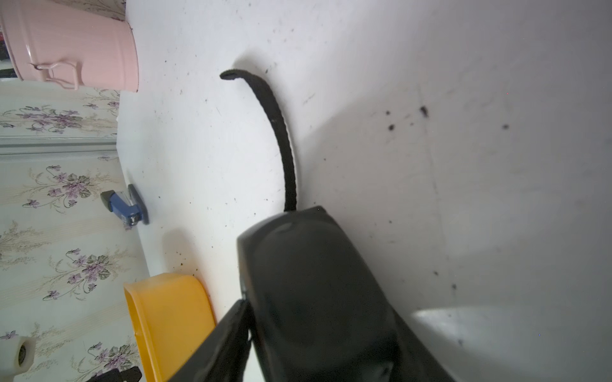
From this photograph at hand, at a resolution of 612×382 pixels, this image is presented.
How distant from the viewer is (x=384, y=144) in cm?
8.1

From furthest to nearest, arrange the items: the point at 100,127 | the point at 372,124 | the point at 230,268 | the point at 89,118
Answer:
the point at 100,127, the point at 89,118, the point at 230,268, the point at 372,124

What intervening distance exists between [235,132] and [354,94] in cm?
9.5

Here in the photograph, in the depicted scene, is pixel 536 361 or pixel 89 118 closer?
pixel 536 361

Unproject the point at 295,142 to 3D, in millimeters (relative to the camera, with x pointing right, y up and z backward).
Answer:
(-6, 23, -112)

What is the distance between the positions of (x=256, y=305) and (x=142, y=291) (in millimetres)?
229

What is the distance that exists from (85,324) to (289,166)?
0.76 metres

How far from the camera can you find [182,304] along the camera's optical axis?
0.768 feet

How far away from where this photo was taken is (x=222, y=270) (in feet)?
0.69

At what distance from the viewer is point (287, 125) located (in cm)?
11.4

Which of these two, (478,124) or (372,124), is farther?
(372,124)

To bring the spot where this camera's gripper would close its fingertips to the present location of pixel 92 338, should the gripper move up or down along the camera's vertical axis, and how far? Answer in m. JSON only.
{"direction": "down", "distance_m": 0.295}

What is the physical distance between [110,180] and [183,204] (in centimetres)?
59.6

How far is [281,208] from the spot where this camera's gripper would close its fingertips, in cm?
5.5

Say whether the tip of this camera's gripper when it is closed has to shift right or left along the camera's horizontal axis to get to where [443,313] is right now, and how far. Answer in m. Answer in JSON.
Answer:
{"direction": "right", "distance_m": 0.049}

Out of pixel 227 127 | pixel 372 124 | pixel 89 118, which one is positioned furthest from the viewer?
pixel 89 118

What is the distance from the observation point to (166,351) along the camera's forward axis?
0.21m

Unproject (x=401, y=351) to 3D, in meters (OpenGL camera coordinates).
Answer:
(0.028, -0.045, -0.063)

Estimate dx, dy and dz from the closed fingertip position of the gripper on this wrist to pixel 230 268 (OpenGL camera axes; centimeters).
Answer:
(-7.1, -1.7, -10.2)

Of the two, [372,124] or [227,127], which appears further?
[227,127]

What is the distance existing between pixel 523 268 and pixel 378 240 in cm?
4.3

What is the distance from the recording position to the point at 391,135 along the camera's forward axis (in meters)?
0.08

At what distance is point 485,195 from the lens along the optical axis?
0.06 meters

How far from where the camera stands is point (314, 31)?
93 millimetres

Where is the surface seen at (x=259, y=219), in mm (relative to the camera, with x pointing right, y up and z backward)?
(-33, -19, -148)

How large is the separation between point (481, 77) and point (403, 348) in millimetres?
76

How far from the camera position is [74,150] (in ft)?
1.99
